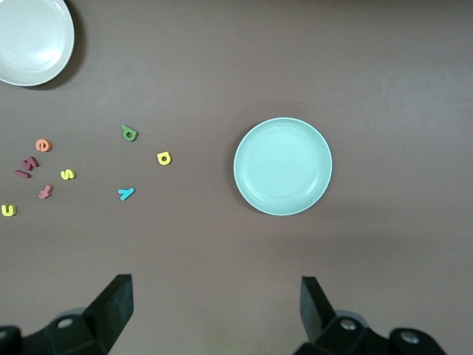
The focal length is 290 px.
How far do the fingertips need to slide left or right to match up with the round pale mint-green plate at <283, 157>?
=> 4.2 inches right
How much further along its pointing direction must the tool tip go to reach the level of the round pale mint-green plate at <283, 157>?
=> 17.1 inches
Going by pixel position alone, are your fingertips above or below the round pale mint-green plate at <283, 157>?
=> below
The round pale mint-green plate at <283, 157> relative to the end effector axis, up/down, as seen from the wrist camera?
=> 2.1 inches up
